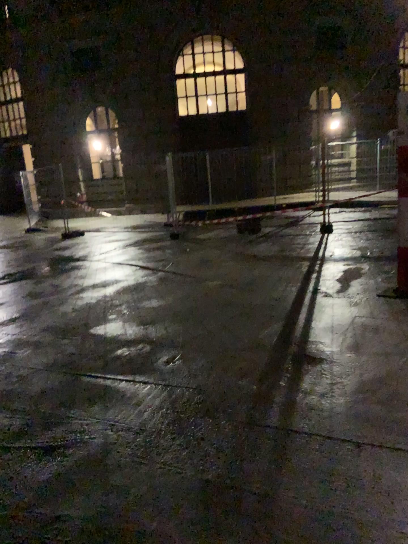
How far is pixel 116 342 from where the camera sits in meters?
3.87

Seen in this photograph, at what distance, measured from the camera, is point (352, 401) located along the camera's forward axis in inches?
105

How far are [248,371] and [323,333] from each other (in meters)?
0.91

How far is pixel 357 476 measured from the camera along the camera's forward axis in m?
2.01

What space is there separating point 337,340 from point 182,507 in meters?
2.14

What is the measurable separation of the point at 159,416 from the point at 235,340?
1.30 m

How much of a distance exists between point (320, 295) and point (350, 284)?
0.45 meters

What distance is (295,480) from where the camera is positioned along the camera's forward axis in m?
2.01

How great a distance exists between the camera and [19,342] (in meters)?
4.01

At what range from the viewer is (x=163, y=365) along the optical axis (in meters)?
3.34

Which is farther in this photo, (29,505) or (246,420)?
(246,420)

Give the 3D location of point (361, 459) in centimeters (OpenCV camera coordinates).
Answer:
(74, 91, 213)

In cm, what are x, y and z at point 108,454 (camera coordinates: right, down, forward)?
(-48, 96, 231)

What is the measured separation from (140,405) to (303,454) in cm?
104

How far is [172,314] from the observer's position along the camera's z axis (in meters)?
4.59

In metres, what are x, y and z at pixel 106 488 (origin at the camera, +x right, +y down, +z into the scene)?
(-0.44, 1.01, 2.06)

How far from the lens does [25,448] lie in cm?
241

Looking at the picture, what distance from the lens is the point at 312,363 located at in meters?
3.26

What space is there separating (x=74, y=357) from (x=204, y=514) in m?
2.07
